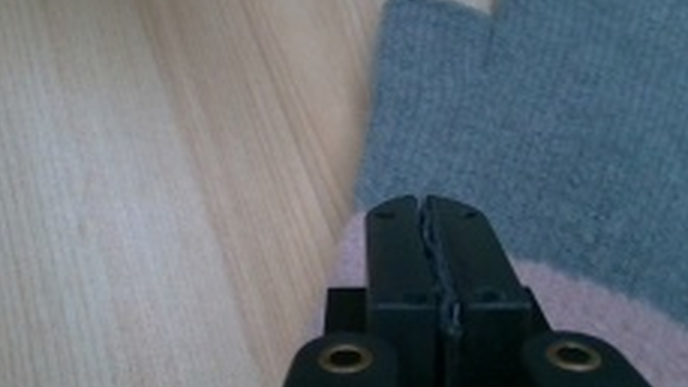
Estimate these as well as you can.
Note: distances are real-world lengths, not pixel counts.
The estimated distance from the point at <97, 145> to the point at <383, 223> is 10 centimeters.
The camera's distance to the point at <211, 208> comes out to 16 centimeters.
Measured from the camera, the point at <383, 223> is 10 centimeters away.
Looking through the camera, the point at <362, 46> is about 18 centimeters away.
